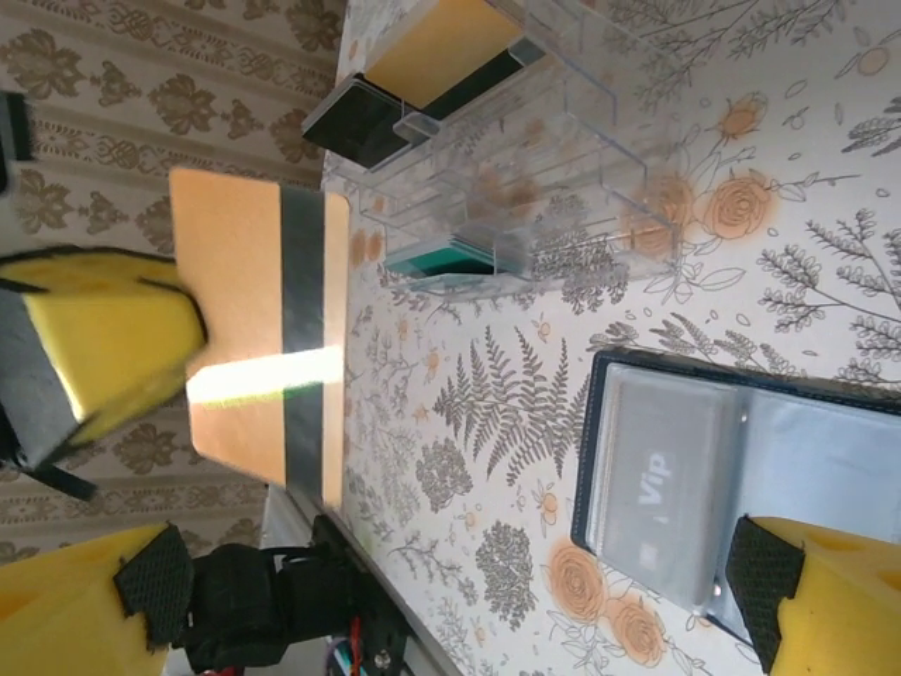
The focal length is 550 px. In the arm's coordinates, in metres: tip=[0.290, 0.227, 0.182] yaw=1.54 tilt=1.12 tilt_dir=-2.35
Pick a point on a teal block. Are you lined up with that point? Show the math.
Teal block: at (451, 258)
Where the gripper would land if lowered vertically: (863, 494)
Error right in the picture: about -0.181 m
Error up in the picture: about 0.133 m
Picture right, in the arm's axes = (cos(yaw), sin(yaw)) = (cos(1.54), sin(1.54)) = (0.031, 1.000)
Picture up, in the arm's axes = (-sin(yaw), cos(yaw)) = (-1.000, 0.031)
Move = error right * picture right + error up * picture up = -0.181 * (0.031, 1.000) + 0.133 * (-1.000, 0.031) = (-0.139, -0.177) m
New position = tip + move = (0.290, 0.227) + (-0.139, -0.177) = (0.151, 0.050) m
Length of the move = sqrt((-0.139)^2 + (-0.177)^2) = 0.225 m
Lined up (within 0.02 m)? 0.225 >= 0.02, so no
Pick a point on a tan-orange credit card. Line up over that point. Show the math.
Tan-orange credit card: at (254, 282)
Where the gripper would land if lowered vertically: (863, 494)
Error right in the picture: about -0.055 m
Error up in the picture: about 0.059 m
Picture right, in the arm's axes = (cos(yaw), sin(yaw)) = (cos(1.54), sin(1.54)) = (0.031, 1.000)
Picture up, in the arm's axes = (-sin(yaw), cos(yaw)) = (-1.000, 0.031)
Move = error right * picture right + error up * picture up = -0.055 * (0.031, 1.000) + 0.059 * (-1.000, 0.031) = (-0.061, -0.053) m
New position = tip + move = (0.290, 0.227) + (-0.061, -0.053) = (0.229, 0.174) m
Length of the move = sqrt((-0.061)^2 + (-0.053)^2) = 0.081 m
Lined up already (within 0.02 m)? 0.081 >= 0.02, so no
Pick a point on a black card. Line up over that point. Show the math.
Black card: at (352, 127)
Where the gripper would land if lowered vertically: (863, 494)
Error right in the picture: about -0.190 m
Error up in the picture: about 0.206 m
Picture right, in the arm's axes = (cos(yaw), sin(yaw)) = (cos(1.54), sin(1.54)) = (0.031, 1.000)
Picture up, in the arm's axes = (-sin(yaw), cos(yaw)) = (-1.000, 0.031)
Move = error right * picture right + error up * picture up = -0.190 * (0.031, 1.000) + 0.206 * (-1.000, 0.031) = (-0.212, -0.184) m
New position = tip + move = (0.290, 0.227) + (-0.212, -0.184) = (0.078, 0.043) m
Length of the move = sqrt((-0.212)^2 + (-0.184)^2) = 0.281 m
Lined up already (within 0.02 m)? 0.281 >= 0.02, so no
